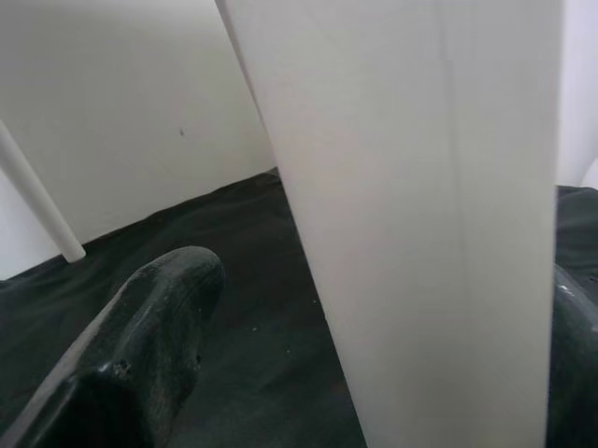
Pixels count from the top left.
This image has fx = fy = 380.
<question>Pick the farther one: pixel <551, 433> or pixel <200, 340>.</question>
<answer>pixel <200, 340></answer>
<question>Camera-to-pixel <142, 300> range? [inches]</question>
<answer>2.6 inches</answer>
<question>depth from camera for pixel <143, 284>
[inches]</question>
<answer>2.8 inches</answer>
